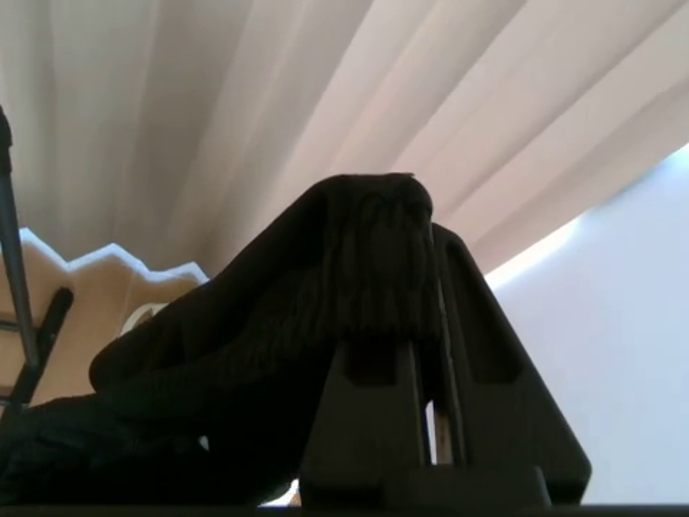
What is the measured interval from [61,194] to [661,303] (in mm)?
1251

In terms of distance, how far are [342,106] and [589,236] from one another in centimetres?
63.6

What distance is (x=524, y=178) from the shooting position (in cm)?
98.1

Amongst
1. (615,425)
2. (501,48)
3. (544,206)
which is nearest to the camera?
(501,48)

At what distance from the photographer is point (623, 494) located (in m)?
0.83

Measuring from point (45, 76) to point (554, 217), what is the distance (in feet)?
3.46

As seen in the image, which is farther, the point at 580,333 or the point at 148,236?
the point at 148,236

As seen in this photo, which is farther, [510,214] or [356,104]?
[510,214]

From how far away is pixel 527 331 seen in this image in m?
1.13

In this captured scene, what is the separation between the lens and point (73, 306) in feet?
4.06

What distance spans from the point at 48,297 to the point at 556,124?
1256mm

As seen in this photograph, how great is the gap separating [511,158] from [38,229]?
3.753 feet

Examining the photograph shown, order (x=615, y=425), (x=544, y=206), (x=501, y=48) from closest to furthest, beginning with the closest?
(x=501, y=48) < (x=615, y=425) < (x=544, y=206)

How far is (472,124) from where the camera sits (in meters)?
0.86

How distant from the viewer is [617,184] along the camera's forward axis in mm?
972

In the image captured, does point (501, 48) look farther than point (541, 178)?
No

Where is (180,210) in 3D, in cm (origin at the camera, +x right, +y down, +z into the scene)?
(-38.5, -11.4, 113.3)

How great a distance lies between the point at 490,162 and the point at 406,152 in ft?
0.58

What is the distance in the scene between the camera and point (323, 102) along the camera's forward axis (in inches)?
32.42

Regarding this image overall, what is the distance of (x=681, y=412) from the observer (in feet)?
2.53

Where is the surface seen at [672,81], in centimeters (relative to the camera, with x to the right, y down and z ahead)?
(56.6, -30.6, 75.4)

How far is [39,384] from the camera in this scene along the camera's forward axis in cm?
112.5

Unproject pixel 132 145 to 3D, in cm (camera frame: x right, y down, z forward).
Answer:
(-41.6, -22.3, 95.1)
